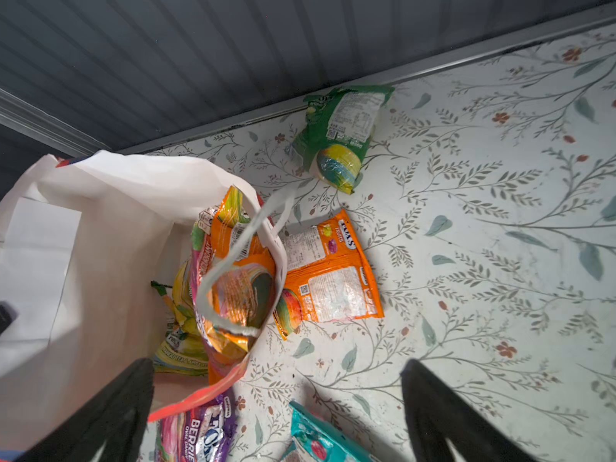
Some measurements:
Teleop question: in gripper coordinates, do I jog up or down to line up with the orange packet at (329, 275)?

down

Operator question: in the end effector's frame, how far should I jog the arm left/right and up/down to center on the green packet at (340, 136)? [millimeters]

right by 80 millimeters, up by 34 millimeters

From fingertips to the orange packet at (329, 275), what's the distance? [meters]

0.239 meters

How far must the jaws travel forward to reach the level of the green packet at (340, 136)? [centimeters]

30.2 centimeters

